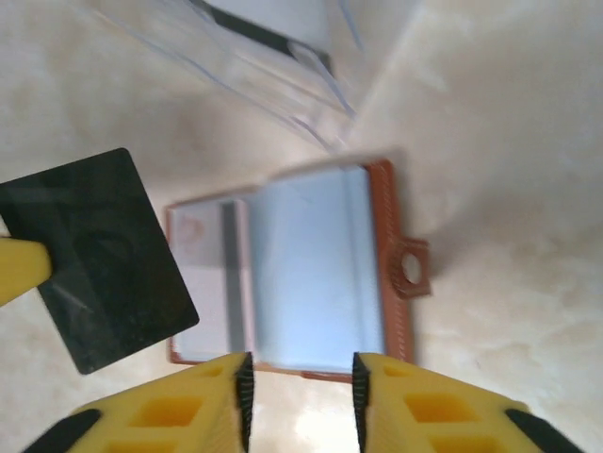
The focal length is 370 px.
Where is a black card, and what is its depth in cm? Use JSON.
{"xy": [116, 296], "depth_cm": 15.9}
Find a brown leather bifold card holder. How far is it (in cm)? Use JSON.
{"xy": [302, 271], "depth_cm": 19.0}
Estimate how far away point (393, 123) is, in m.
0.179
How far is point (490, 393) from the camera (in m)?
0.069
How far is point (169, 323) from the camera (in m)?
0.167
